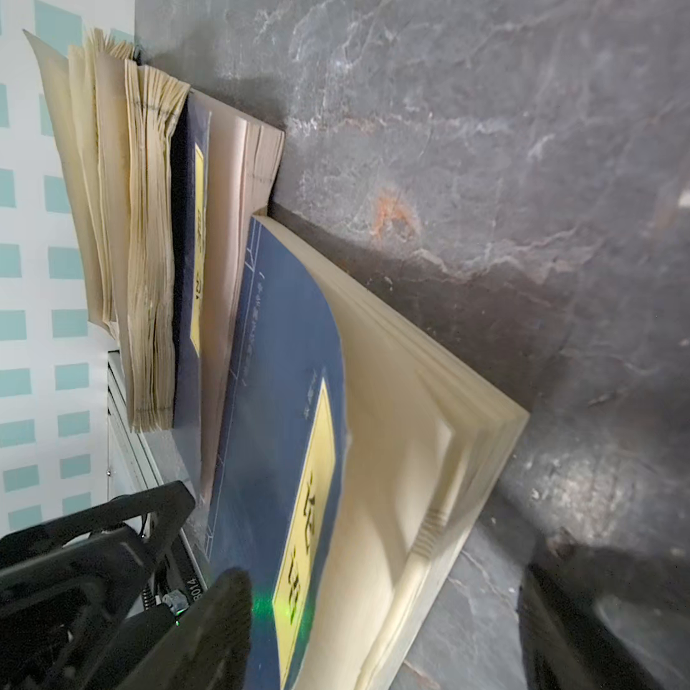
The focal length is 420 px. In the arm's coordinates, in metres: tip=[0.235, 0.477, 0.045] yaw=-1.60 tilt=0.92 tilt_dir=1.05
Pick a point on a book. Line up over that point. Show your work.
Book: at (305, 479)
Where the gripper would land: (446, 557)
Gap right in the image: about -0.039 m
Gap up in the image: about 0.014 m
Image right, in the arm's axes = (cos(yaw), sin(yaw)) = (cos(-1.60), sin(-1.60)) = (-0.029, -1.000)
Image up, in the arm's axes = (-sin(yaw), cos(yaw)) = (1.000, -0.029)
Move = gap right * image right + gap up * image up = -0.039 * (-0.029, -1.000) + 0.014 * (1.000, -0.029) = (0.015, 0.039) m
New position = tip + move = (0.235, 0.477) + (0.015, 0.039) = (0.250, 0.516) m
Distance to move = sqrt(0.015^2 + 0.039^2) = 0.042 m
Lined up to begin with (within 0.02 m)? 0.042 >= 0.02, so no
